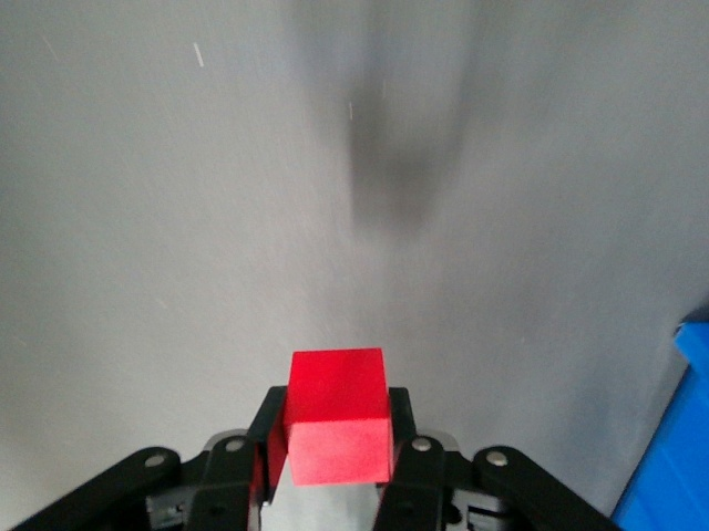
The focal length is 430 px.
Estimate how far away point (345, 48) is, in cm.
18.5
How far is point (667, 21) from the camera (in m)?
0.18
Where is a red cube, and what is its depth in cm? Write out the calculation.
Position in the image: (338, 415)
Edges: (334, 351), (340, 482)
Size in the image = √((340 − 334)² + (482 − 351)²) = 131 px
True size ≈ 4.6 cm
Depth = focal length × true size / size in the image = 430 × 4.6 / 131 = 15.1 cm
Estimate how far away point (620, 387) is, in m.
0.30
